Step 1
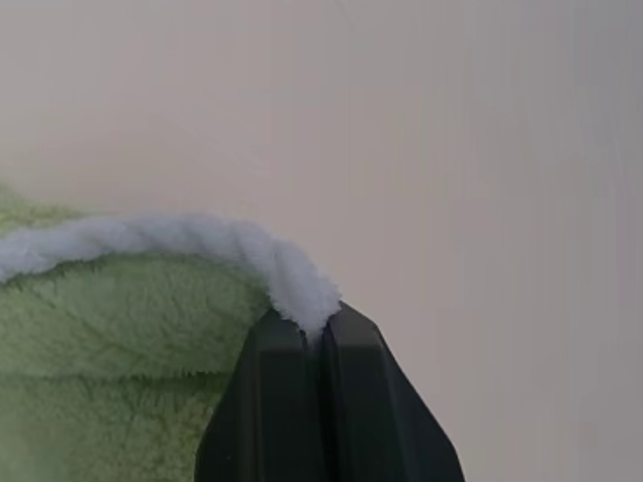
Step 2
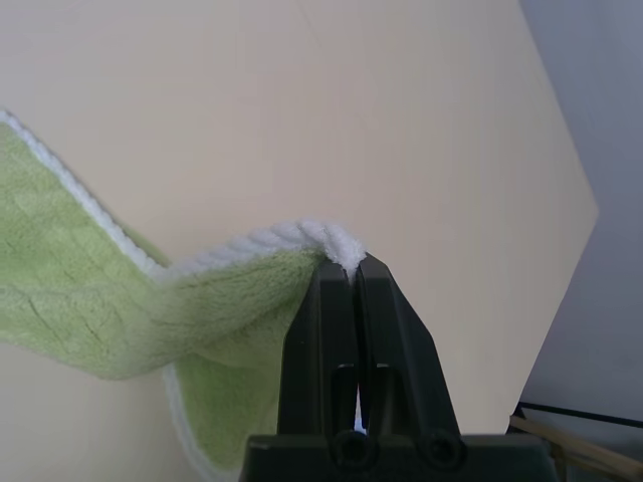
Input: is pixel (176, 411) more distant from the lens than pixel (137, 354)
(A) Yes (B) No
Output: A
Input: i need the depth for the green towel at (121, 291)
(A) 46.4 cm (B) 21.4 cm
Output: B
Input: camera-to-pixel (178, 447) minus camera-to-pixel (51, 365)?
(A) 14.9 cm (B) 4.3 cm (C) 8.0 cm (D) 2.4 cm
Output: B
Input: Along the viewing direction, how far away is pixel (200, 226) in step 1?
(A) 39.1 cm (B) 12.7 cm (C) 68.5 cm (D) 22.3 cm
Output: B
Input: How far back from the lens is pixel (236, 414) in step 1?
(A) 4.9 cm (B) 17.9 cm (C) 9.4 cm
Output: C
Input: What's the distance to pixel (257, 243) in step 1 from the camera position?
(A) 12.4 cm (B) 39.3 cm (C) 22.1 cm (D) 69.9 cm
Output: A
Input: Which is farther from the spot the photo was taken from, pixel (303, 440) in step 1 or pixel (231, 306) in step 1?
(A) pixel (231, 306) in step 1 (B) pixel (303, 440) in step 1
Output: A
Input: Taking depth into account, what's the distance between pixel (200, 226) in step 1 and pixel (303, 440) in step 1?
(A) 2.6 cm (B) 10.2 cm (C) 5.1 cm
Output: C
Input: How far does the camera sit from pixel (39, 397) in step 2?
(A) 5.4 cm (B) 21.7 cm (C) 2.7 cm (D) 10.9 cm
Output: B
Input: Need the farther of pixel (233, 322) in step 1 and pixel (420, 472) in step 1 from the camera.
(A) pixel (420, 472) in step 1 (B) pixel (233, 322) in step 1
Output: B
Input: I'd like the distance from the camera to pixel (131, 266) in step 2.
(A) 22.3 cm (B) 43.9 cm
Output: A
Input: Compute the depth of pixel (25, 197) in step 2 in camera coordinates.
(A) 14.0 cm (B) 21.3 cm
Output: B
